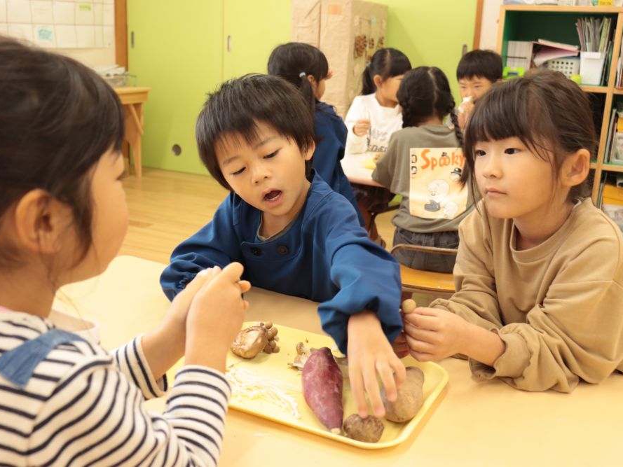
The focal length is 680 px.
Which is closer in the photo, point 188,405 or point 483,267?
point 188,405

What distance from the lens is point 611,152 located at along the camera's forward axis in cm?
391

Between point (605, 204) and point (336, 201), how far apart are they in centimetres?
307

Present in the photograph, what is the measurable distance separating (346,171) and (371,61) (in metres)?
1.18

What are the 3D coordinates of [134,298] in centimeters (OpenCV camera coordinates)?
(-35, 13, 134)

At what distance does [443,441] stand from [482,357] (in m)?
0.19

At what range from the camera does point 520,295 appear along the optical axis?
4.05 ft

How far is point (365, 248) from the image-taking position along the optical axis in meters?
1.13

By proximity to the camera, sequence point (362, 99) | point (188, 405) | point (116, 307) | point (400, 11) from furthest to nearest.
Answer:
point (400, 11) → point (362, 99) → point (116, 307) → point (188, 405)

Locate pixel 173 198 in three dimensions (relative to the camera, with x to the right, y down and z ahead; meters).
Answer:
(-0.99, -0.25, 4.91)

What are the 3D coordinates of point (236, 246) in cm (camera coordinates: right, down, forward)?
(-16, 3, 147)

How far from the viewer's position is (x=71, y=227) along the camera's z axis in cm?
63

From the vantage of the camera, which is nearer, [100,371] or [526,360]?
[100,371]

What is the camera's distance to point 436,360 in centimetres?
104

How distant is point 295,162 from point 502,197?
42 centimetres

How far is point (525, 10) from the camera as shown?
4.19 m

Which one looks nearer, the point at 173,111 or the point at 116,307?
the point at 116,307

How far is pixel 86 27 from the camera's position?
5348 mm

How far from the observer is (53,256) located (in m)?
0.63

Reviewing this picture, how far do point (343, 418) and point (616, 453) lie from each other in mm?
355

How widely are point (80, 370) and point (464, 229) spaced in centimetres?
92

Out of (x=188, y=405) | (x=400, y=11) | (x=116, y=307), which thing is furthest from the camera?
(x=400, y=11)

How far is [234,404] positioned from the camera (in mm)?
958
